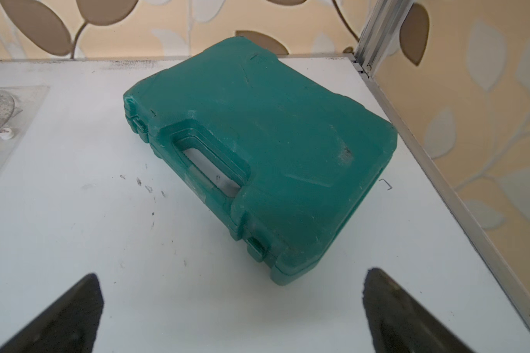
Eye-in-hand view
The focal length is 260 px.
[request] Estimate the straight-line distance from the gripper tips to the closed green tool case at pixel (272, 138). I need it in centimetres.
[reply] About 16.7 cm
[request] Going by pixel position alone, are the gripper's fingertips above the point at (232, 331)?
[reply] Yes
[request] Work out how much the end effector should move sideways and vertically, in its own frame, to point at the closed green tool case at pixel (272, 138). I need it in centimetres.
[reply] 4.0 cm right; 2.0 cm down
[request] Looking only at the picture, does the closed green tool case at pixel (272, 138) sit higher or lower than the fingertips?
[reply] Higher
